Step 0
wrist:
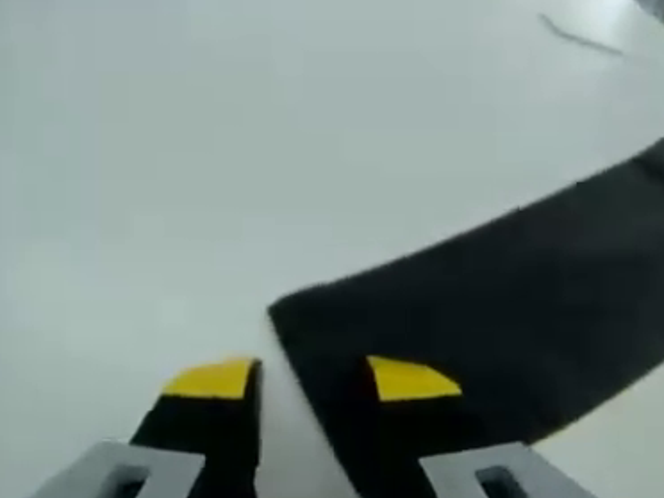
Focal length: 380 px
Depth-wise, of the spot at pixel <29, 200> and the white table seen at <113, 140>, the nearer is the spot at pixel <29, 200>.
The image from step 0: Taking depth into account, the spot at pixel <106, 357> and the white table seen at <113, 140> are 0.127 m apart.
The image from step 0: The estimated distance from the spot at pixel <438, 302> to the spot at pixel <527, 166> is 0.114 m.
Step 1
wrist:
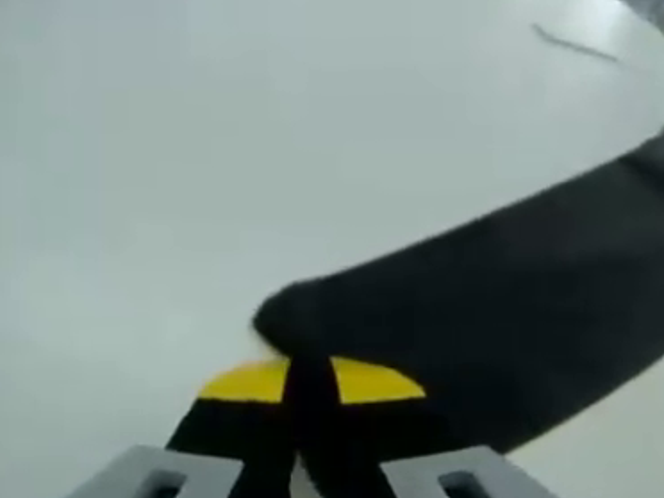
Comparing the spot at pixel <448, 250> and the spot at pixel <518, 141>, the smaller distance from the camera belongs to the spot at pixel <448, 250>.
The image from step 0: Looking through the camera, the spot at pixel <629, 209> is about 0.185 m away.
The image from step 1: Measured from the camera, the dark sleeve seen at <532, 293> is 0.143 m away.
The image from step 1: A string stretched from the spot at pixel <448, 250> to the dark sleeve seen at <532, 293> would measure 0.042 m.
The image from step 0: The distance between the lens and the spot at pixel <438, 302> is 0.144 m.
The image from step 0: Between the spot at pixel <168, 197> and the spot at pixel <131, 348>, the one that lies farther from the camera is the spot at pixel <168, 197>.
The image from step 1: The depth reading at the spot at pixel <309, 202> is 0.175 m.
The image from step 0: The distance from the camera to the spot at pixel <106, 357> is 0.122 m.
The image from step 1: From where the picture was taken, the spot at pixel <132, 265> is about 0.147 m away.
